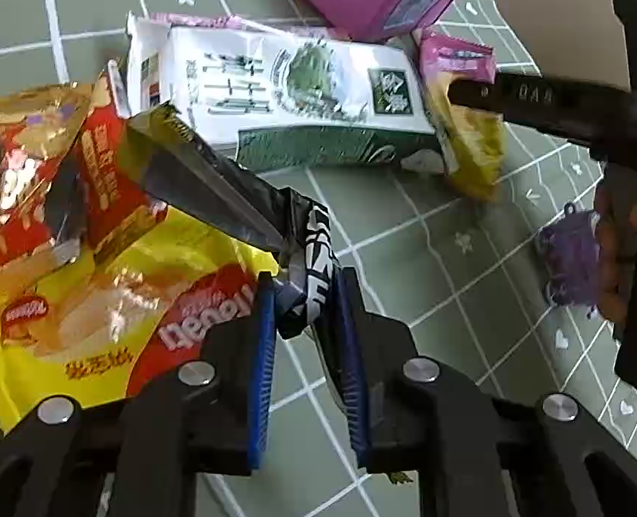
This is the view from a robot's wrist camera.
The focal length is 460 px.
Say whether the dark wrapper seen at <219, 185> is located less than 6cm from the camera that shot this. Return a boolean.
false
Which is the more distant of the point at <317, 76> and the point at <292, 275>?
the point at <317, 76>
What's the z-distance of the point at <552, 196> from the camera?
about 32.4cm
